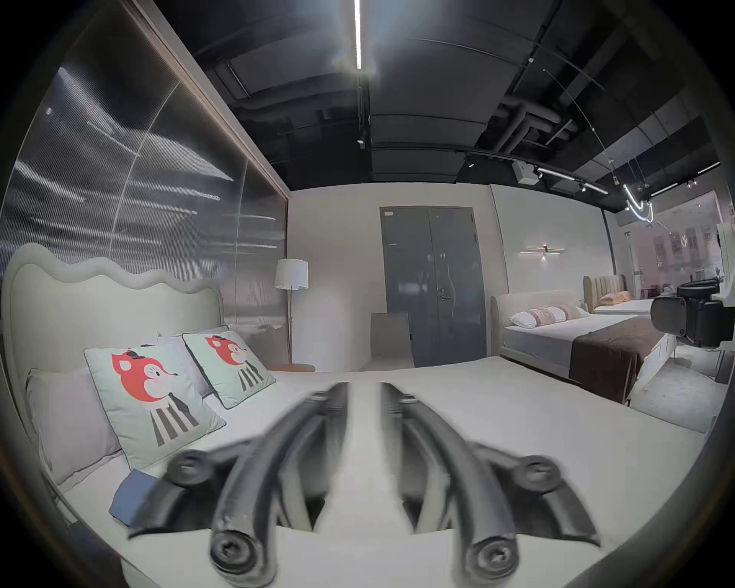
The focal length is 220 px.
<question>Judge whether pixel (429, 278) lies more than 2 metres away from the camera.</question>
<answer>Yes.</answer>
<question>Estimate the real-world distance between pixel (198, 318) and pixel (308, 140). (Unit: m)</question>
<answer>3.36</answer>
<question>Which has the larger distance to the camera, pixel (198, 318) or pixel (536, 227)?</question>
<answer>pixel (536, 227)</answer>
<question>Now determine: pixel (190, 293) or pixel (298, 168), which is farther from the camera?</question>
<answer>pixel (298, 168)</answer>
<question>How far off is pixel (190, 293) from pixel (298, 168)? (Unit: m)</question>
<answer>2.86</answer>
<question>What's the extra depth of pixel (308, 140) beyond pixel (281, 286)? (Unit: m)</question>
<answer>0.85</answer>
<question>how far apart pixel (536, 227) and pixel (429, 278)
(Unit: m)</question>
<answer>2.26</answer>
